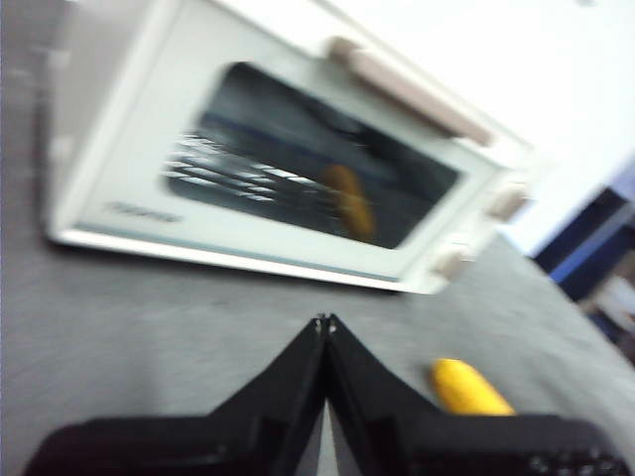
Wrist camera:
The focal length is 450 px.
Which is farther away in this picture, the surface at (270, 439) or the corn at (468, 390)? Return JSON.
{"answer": "corn at (468, 390)"}
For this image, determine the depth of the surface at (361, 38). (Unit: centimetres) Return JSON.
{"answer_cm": 23.5}
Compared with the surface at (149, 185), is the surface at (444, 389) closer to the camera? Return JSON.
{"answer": false}
